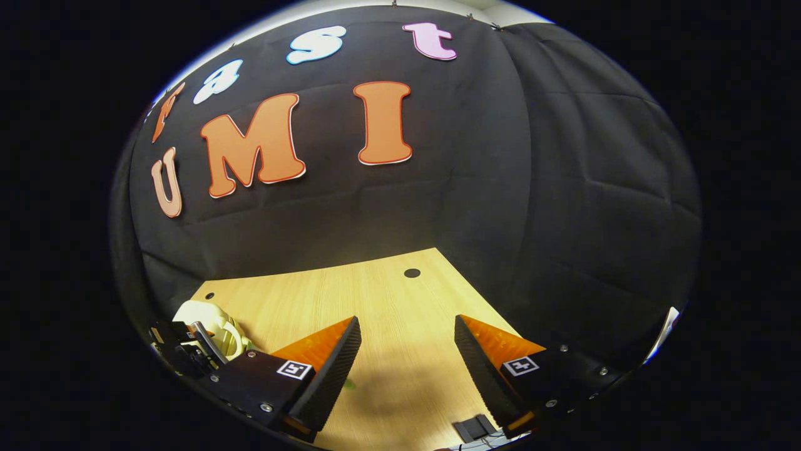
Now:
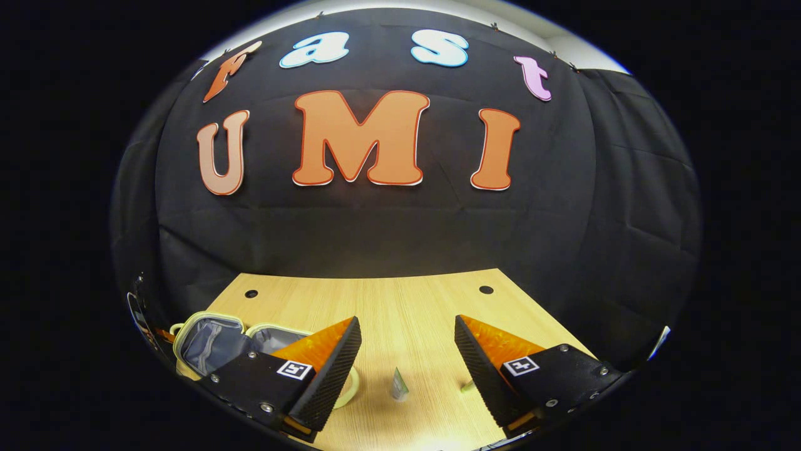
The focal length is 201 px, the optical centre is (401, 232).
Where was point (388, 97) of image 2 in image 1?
[263, 106]
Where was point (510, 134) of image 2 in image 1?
[398, 102]
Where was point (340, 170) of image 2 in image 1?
[238, 179]
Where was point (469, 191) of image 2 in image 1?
[363, 170]
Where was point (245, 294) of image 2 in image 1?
[205, 297]
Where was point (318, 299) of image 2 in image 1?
[253, 295]
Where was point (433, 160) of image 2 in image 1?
[314, 148]
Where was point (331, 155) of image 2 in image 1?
[229, 168]
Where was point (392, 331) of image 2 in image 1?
[302, 319]
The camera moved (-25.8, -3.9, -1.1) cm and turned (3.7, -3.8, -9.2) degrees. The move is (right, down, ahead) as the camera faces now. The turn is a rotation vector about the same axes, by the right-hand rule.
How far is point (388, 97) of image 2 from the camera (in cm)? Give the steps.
Same point in image 1: (263, 106)
Lens distortion: too large to triangulate
Depth by eye ≈ 41.3 cm
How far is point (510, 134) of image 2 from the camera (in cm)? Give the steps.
Same point in image 1: (398, 102)
Lens distortion: too large to triangulate
Depth by eye ≈ 50.9 cm
